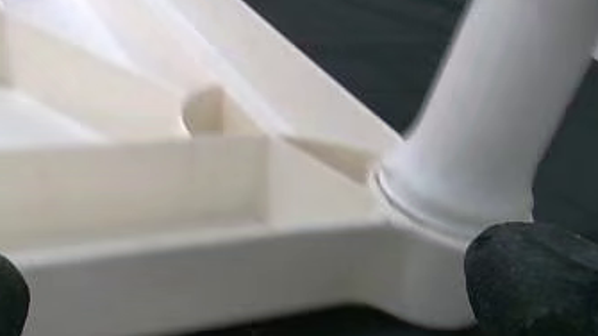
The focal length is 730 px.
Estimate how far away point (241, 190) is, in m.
0.285
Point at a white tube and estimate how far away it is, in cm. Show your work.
Pixel: (463, 174)
Edges: (451, 49), (564, 107)
Size in the image = sqrt((564 - 451)**2 + (107 - 49)**2) = 127 px
Real size ~ 4.1 cm
Depth = focal length * real size / size in the image = 730 * 4.1 / 127 = 23.6 cm
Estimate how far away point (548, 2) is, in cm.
21.7
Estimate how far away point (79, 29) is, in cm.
41.9
